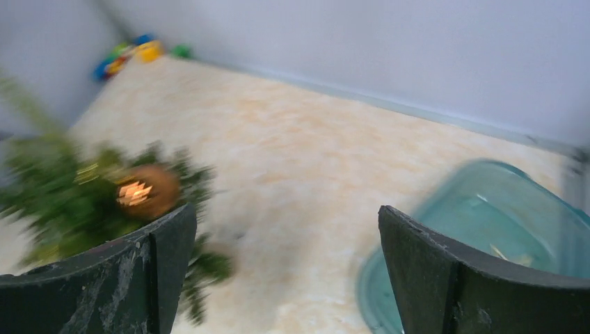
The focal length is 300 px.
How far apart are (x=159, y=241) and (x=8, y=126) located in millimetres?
868

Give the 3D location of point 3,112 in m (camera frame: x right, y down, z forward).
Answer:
(-0.665, -0.129, 0.677)

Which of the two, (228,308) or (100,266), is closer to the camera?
(100,266)

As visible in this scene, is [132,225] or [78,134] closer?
[132,225]

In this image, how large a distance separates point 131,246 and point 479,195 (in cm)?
63.6

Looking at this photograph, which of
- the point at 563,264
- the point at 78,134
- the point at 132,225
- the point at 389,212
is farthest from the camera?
the point at 78,134

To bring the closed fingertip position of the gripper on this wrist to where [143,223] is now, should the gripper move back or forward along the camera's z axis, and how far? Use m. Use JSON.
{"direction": "forward", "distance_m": 0.105}

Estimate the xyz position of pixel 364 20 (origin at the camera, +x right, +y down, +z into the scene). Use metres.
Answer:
(0.131, -0.282, 0.567)

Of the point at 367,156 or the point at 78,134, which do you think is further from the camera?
the point at 78,134

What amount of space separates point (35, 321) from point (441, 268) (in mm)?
96

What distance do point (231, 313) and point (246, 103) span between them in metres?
0.472

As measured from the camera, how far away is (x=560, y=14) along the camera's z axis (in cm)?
43.6

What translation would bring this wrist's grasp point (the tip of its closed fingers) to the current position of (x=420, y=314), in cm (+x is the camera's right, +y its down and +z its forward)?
(4.6, 2.9, -4.8)

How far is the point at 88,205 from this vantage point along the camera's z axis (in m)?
0.235

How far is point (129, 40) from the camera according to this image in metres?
0.901

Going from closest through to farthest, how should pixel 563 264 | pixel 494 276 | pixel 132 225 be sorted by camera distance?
1. pixel 494 276
2. pixel 132 225
3. pixel 563 264

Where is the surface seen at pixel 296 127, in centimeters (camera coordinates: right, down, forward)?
(0.3, -9.6, 69.8)

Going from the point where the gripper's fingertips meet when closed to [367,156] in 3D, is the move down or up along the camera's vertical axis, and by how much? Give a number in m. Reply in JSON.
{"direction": "up", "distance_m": 0.048}

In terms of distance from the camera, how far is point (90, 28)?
0.804 metres

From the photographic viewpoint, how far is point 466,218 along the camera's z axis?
56.4cm

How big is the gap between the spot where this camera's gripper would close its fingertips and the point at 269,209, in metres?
0.474

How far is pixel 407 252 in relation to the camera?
112 mm

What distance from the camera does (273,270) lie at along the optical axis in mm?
561

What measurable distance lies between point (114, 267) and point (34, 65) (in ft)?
2.938

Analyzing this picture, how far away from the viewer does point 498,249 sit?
1.748 ft

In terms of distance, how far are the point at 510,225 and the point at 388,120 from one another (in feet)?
1.029

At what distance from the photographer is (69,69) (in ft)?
2.571
